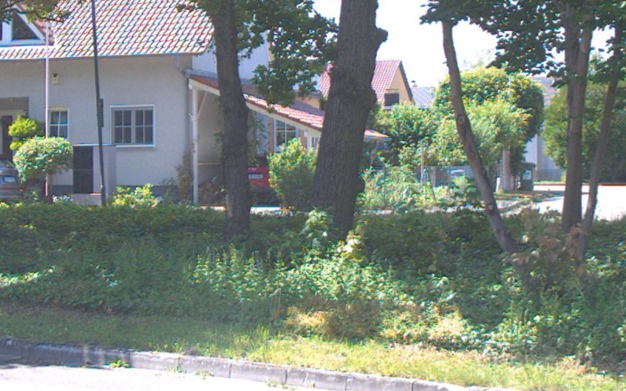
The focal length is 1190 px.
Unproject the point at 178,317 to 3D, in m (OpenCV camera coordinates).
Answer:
(-1.24, 1.07, 10.96)

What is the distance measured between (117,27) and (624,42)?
1053 inches

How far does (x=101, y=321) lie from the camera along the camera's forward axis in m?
10.8

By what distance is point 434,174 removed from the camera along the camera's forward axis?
1458 inches

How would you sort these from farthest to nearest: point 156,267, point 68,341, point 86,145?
1. point 86,145
2. point 156,267
3. point 68,341

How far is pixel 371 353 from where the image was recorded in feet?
29.9

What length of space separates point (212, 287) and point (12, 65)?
26.6 meters

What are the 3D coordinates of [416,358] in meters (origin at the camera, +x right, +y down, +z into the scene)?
(0.75, 1.14, 8.89)

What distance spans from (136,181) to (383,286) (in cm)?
2477

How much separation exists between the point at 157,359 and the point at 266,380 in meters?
1.09

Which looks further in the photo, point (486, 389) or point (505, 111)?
point (505, 111)

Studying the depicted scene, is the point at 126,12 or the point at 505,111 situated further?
the point at 505,111

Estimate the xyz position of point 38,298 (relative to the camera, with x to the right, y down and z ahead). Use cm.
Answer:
(-289, 103, 1241)

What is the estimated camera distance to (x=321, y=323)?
9995 millimetres

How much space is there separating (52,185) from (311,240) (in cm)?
2035

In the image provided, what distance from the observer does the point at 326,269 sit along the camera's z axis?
1169 centimetres

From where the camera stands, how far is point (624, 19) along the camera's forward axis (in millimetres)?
10568

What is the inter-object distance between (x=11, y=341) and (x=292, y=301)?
2.47 metres

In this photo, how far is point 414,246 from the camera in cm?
1395

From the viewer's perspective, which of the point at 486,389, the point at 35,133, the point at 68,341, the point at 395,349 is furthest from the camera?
the point at 35,133

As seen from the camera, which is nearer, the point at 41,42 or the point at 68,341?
the point at 68,341

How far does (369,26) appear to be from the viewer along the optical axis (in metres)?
15.5

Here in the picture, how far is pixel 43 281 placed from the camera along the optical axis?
13.1m
